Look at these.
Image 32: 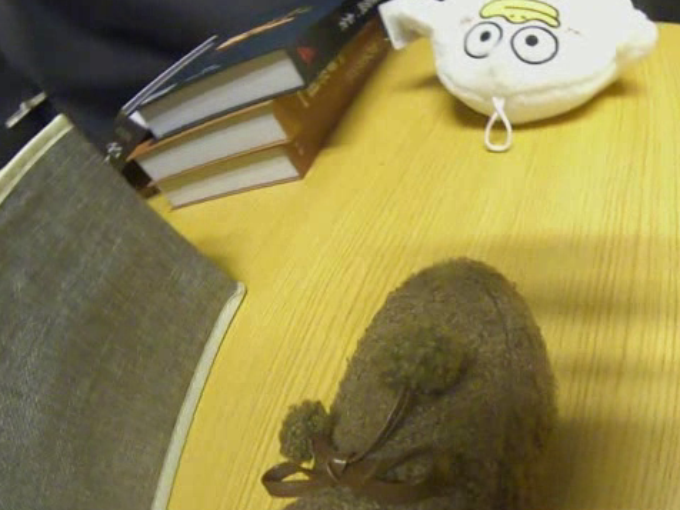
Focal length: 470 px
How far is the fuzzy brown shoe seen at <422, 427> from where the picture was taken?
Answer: 4.5 inches
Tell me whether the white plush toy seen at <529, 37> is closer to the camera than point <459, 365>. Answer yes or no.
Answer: no
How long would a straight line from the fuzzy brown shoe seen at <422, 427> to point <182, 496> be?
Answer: 7.7 inches
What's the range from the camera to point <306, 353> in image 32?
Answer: 10.1 inches
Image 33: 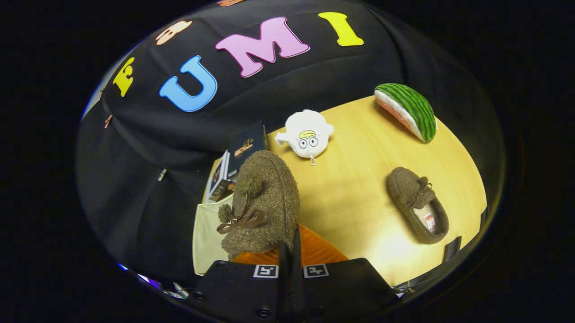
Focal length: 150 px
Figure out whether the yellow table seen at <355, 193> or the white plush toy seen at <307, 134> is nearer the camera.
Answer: the yellow table
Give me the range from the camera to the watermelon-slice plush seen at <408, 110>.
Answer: 11.8 inches
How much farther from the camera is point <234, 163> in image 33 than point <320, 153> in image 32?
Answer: 3.2 inches
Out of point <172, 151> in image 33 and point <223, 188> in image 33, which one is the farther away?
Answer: point <172, 151> in image 33
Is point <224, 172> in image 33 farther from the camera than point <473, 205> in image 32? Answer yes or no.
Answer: yes
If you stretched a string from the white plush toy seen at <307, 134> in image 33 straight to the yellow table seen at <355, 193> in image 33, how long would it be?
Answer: 9.7 inches
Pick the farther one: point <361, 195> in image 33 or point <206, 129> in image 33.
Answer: point <206, 129> in image 33
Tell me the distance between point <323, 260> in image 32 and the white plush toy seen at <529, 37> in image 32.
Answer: 8.3 inches
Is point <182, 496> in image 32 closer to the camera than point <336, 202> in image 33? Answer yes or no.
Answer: yes
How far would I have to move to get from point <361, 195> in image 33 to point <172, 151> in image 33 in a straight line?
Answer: 44.1 inches
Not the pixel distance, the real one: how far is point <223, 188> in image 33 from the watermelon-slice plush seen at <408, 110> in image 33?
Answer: 27.2 inches
